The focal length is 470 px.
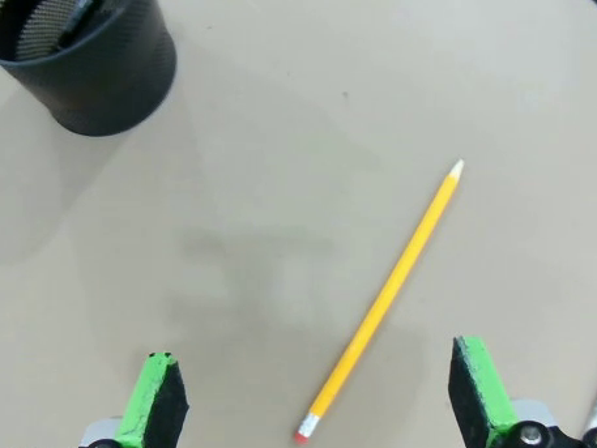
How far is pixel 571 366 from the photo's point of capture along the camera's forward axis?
254mm

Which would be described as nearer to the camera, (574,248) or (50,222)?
(50,222)

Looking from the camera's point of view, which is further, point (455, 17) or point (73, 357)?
point (455, 17)

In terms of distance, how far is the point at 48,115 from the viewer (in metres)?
0.238

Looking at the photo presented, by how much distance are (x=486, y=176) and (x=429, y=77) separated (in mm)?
68

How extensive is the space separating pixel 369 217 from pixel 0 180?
208mm

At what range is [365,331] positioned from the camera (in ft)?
0.787

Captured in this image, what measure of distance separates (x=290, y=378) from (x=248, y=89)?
0.156 metres

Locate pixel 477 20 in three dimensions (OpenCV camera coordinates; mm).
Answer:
(116, -135, 275)

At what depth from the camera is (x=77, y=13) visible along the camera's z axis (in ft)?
0.574

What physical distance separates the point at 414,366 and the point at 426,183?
3.98 inches

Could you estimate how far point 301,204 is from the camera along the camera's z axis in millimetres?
247

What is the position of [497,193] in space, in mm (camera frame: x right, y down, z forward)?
(116, -19, 261)

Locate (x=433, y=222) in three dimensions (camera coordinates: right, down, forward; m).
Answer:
(0.073, -0.001, 0.251)

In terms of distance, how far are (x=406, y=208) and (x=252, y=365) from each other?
11.7 cm

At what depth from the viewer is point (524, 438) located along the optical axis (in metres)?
0.082

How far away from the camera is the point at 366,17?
0.266 meters

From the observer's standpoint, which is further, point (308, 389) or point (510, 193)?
point (510, 193)

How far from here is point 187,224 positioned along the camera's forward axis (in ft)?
0.785

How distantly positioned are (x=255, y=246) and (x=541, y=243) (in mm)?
170

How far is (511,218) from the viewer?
0.853 ft
